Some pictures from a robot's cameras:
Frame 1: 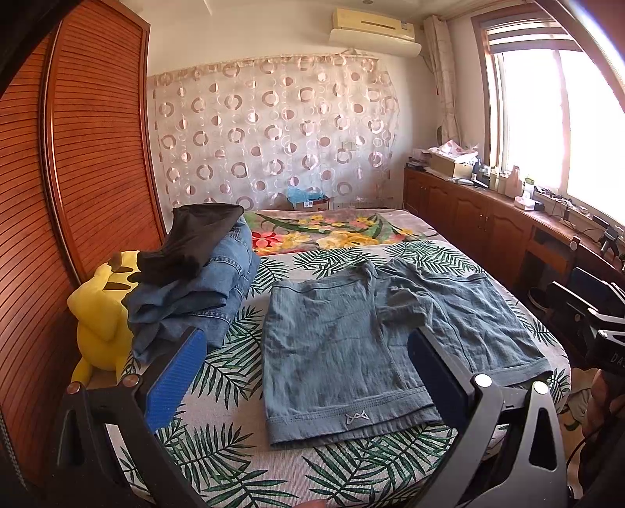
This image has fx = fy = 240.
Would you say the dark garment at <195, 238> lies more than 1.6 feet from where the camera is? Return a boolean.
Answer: False
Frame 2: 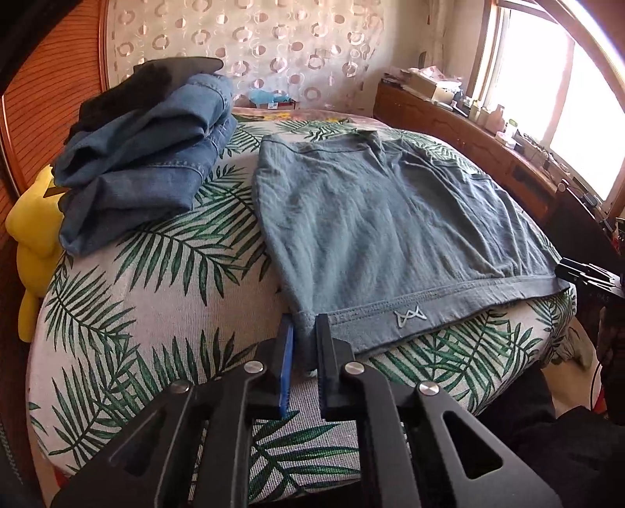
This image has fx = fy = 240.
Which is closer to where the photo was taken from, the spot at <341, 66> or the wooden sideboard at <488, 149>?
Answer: The wooden sideboard at <488, 149>
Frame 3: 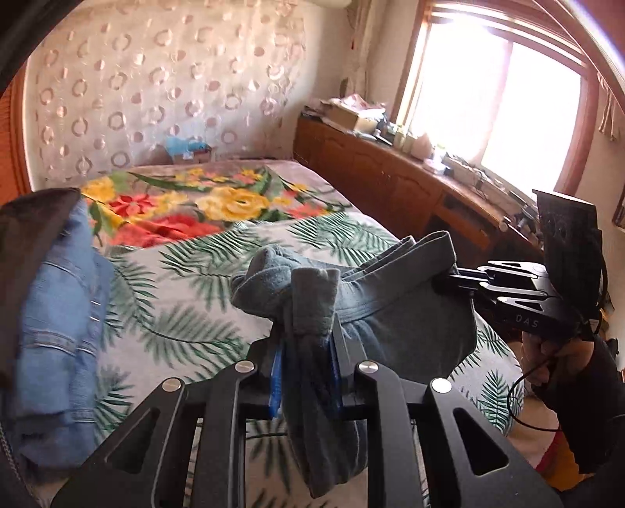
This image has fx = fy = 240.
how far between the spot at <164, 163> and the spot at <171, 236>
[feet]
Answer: Approximately 4.1 feet
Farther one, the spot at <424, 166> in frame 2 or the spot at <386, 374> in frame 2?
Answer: The spot at <424, 166> in frame 2
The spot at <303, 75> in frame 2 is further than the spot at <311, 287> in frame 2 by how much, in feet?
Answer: Approximately 4.6 feet
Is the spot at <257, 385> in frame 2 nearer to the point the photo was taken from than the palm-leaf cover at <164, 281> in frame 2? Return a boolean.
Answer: True
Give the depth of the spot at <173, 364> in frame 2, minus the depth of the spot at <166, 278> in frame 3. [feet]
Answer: -0.5 feet
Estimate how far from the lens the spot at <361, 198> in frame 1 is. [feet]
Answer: Approximately 7.1 feet
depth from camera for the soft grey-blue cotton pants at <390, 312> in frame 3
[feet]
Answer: Approximately 0.5 feet
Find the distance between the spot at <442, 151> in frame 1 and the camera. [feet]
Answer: Approximately 5.4 feet
